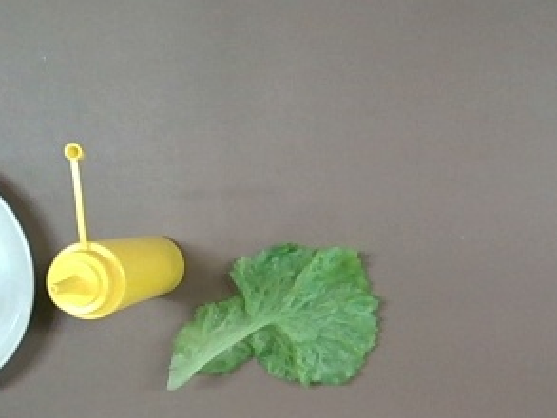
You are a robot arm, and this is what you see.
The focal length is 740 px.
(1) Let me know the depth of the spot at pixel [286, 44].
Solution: About 0.590 m.
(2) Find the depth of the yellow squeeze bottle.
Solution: About 0.462 m.
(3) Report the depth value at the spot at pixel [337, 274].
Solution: About 0.567 m.
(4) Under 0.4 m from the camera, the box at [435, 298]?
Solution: Not visible.
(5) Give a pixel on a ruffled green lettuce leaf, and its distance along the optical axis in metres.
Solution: [288, 316], 0.566 m
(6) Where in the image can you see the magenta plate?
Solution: No magenta plate visible.
